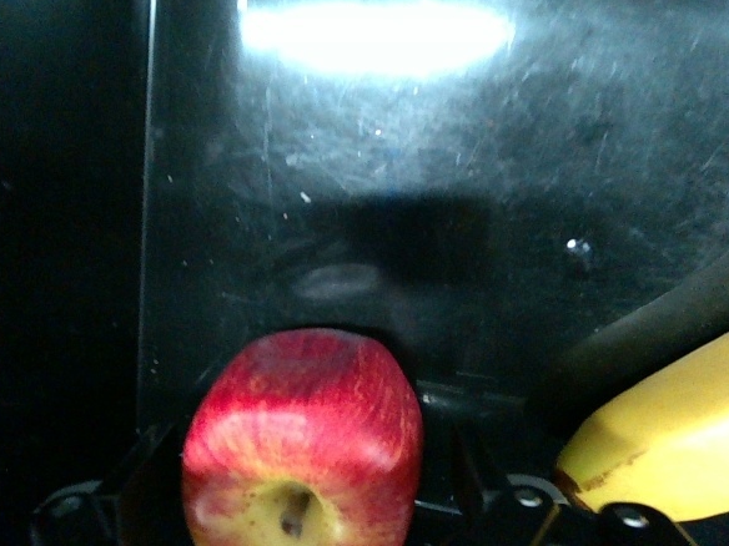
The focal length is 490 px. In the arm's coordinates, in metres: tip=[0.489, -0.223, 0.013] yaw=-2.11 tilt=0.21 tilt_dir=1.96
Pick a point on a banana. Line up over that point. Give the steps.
Banana: pixel (668, 435)
Spot straight below the gripper: (316, 434)
Error right in the picture ≈ 0.106 m
Error up in the picture ≈ 0.012 m
Picture right, in the arm's axes = (cos(yaw), sin(yaw)) = (cos(-2.11), sin(-2.11)) = (-0.513, -0.858)
Picture up, in the arm's axes = (-sin(yaw), cos(yaw)) = (0.858, -0.513)
Move = error right × picture right + error up × picture up = 0.106 × (-0.513, -0.858) + 0.012 × (0.858, -0.513) = (-0.044, -0.097) m
Goal = tip + move = (0.489, -0.223) + (-0.044, -0.097) = (0.445, -0.320) m
Distance to move = √((-0.044)² + (-0.097)²) = 0.107 m
Lined up to begin with (within 0.02 m)? 0.107 ≥ 0.02, so no
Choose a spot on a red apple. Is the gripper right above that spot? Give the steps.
Red apple: pixel (303, 440)
Spot straight below the gripper: (316, 434)
Error right in the picture ≈ 0.006 m (measured parallel to the ground, though from here the point appears left of the landing spot)
Error up in the picture ≈ 0.028 m
Picture right, in the arm's axes = (cos(yaw), sin(yaw)) = (cos(-2.11), sin(-2.11)) = (-0.513, -0.858)
Picture up, in the arm's axes = (-sin(yaw), cos(yaw)) = (0.858, -0.513)
Move = error right × picture right + error up × picture up = 0.006 × (-0.513, -0.858) + 0.028 × (0.858, -0.513) = (0.021, -0.020) m
Goal = tip + move = (0.489, -0.223) + (0.021, -0.020) = (0.510, -0.243) m
Distance to move = √(0.021² + (-0.020)²) = 0.029 m
Lined up (within 0.02 m)? 0.029 ≥ 0.02, so no
